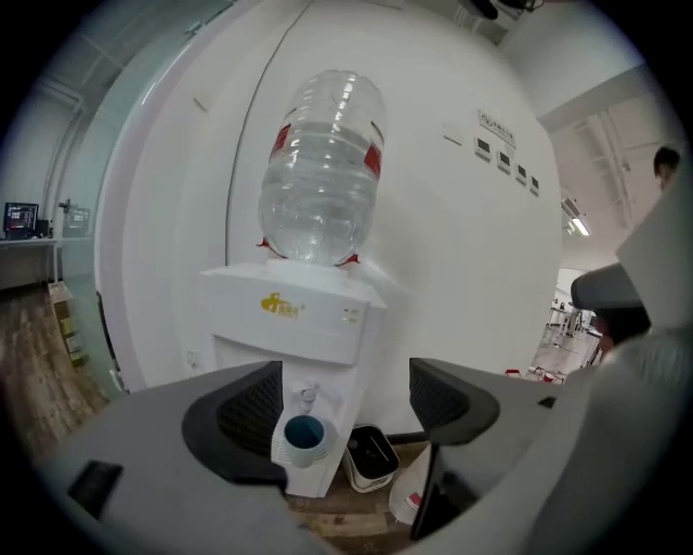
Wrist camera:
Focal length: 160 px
I want to know how far the spot at (435,259) is from the dispenser at (284,325).
approximately 0.523 m
Any idea how far the tap at (309,392) is from the spot at (488,211)?
approximately 0.841 m
Can you tell me which is farther away, the dispenser at (284,325) or the spot at (292,239)?
the spot at (292,239)
I need the actual distance from the spot at (318,396) to the spot at (360,368), not the on-screen one.
approximately 0.127 m
Estimate the camera's range to the spot at (360,368).
approximately 0.248 m
Estimate the camera's range to the tap at (309,392).
approximately 0.230 m
Estimate depth: the spot at (488,211).
approximately 0.517 m
Pick the nearer of the spot at (492,348) and the spot at (318,396).
the spot at (318,396)
